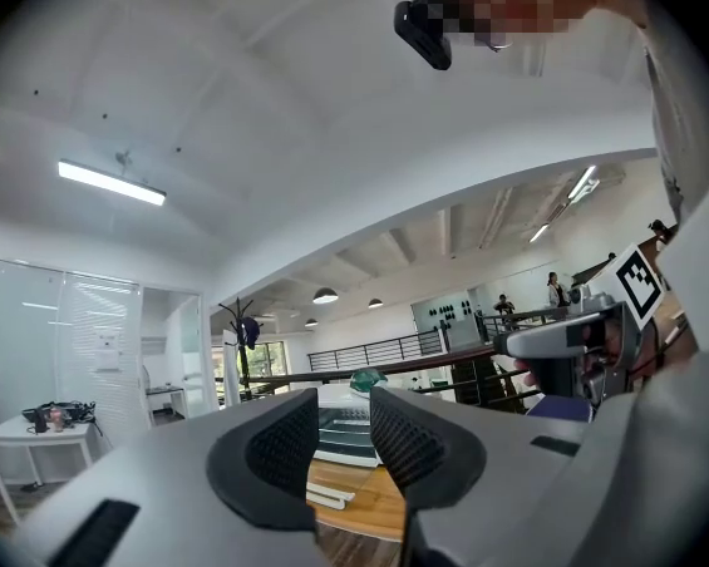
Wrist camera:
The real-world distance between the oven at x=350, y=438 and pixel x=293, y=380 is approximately 50 in.
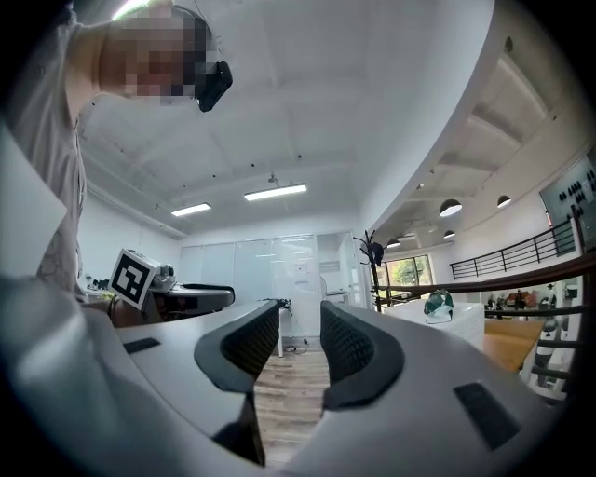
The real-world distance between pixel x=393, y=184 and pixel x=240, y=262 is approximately 133 in.
